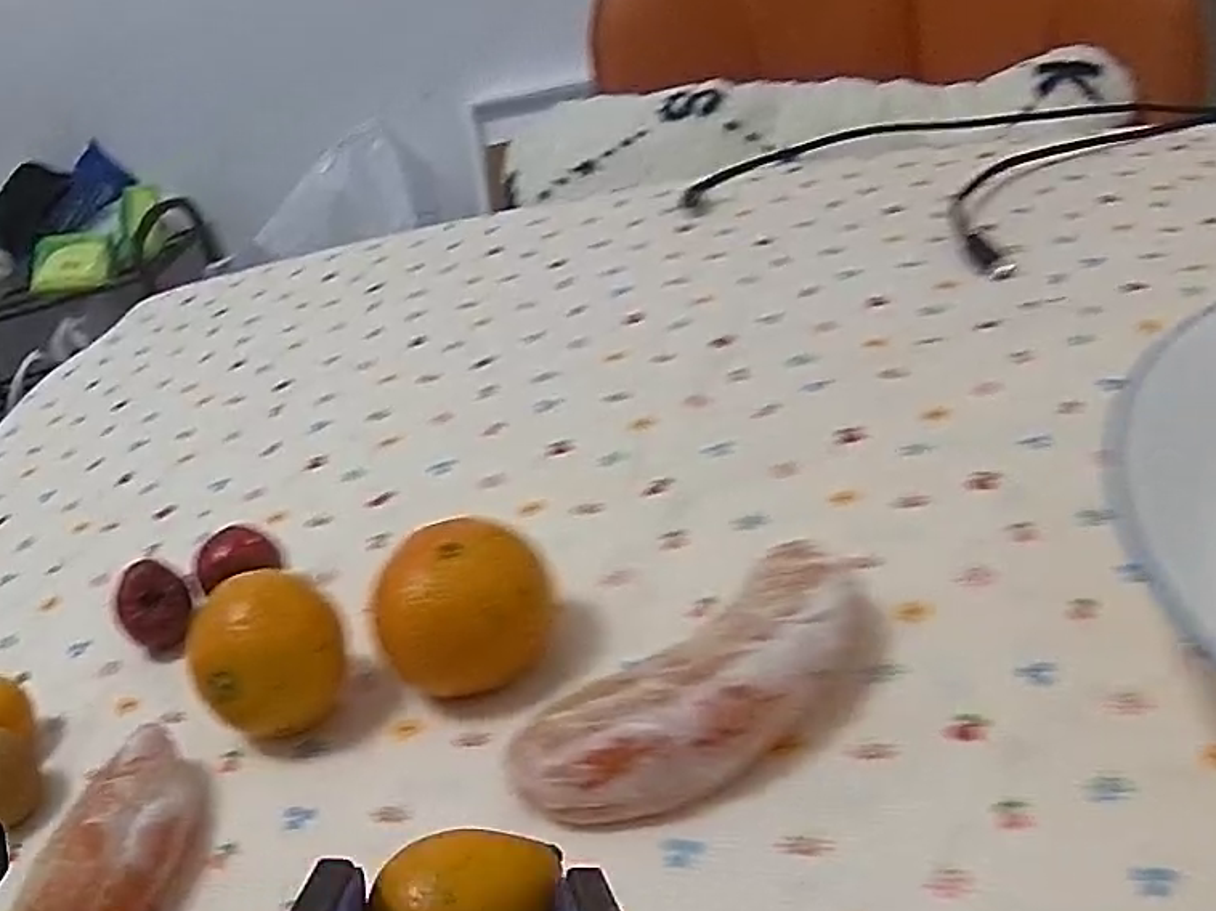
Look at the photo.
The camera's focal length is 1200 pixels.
[request] Give me the width of the small orange fruit seen at (464,607), please. No need to be exact. Tell me briefly.
[reply] About 4 cm.
[request] Report the depth value at the small orange fruit seen at (464,607). No need to be exact. Tell me briefly.
[reply] Estimated at 26 cm.
